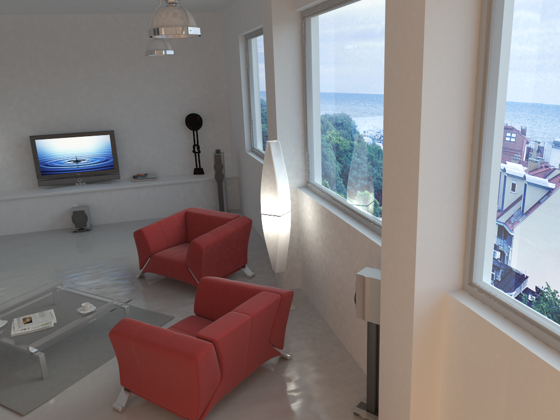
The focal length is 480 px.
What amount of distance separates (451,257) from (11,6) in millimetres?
7256

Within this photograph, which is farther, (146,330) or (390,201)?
(146,330)

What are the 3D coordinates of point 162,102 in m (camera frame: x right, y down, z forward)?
(-2.13, -1.95, 8.82)

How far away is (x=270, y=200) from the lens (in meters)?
4.81

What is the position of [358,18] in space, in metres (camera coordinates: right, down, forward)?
(0.60, -1.46, 3.69)

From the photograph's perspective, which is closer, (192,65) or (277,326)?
(277,326)

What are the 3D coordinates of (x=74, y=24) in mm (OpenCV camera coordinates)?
(-3443, -3103, 8131)

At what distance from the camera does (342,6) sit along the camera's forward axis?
3946 mm

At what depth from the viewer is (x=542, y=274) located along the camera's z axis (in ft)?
7.17

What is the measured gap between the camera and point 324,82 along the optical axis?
14.9 ft

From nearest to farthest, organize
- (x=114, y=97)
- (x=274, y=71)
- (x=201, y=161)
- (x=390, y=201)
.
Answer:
1. (x=390, y=201)
2. (x=274, y=71)
3. (x=114, y=97)
4. (x=201, y=161)

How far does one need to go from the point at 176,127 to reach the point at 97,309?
4.99 meters

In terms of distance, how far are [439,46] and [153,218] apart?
7113 millimetres

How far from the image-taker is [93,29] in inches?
324

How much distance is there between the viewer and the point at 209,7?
8.03 metres

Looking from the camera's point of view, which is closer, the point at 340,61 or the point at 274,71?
the point at 340,61

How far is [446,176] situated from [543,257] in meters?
0.62

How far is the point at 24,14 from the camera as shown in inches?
310

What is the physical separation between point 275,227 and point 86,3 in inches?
184

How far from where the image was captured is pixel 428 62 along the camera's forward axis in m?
2.34

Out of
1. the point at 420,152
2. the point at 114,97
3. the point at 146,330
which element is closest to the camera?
the point at 420,152

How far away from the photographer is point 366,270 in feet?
10.8

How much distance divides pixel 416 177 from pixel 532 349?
96cm
